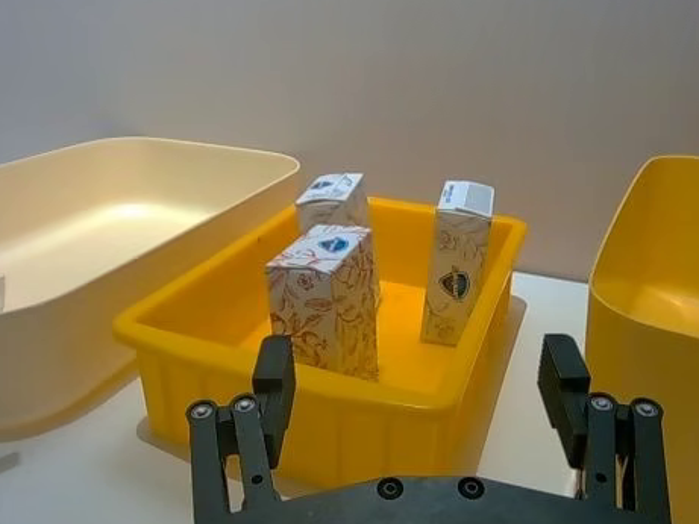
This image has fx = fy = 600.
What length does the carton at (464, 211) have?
around 4.4 inches
